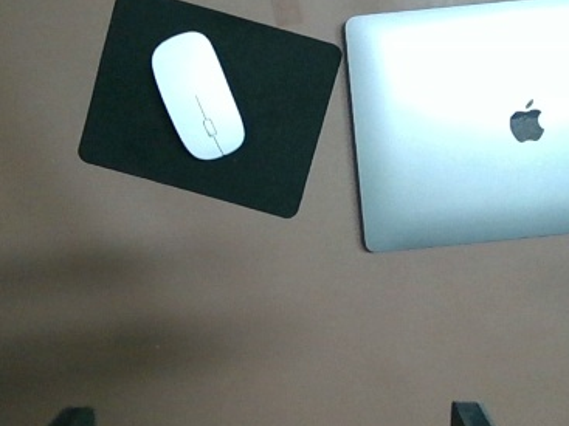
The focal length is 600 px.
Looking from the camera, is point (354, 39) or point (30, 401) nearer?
point (354, 39)

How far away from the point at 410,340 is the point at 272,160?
0.692 feet

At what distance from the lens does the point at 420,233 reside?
54.0 cm

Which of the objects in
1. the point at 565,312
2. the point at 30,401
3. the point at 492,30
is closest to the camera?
the point at 492,30

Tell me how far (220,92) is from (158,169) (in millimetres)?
93

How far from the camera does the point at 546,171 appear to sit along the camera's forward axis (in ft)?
1.721

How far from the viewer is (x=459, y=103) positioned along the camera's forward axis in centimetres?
52.0

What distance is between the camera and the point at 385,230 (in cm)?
54.1

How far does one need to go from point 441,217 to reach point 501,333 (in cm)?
12.7

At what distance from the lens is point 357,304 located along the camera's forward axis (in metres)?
0.559

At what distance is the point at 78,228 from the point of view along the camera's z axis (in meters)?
0.563

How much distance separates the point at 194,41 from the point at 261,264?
0.208m

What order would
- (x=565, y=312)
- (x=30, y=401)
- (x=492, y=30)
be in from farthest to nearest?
(x=30, y=401), (x=565, y=312), (x=492, y=30)

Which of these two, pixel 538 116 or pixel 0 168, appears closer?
pixel 538 116

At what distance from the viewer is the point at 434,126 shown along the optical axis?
0.524 meters

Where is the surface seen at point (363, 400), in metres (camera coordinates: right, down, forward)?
(0.075, 0.178, 0.572)

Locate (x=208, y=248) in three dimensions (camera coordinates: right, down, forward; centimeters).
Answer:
(-6.9, 3.2, 55.9)

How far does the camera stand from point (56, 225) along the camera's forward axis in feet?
1.850

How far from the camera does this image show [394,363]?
565mm

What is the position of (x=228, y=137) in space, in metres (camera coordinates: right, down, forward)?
(-0.048, -0.067, 0.526)

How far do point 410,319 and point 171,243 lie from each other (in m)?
0.232

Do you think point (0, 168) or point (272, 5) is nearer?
point (272, 5)

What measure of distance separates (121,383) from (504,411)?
0.365 m
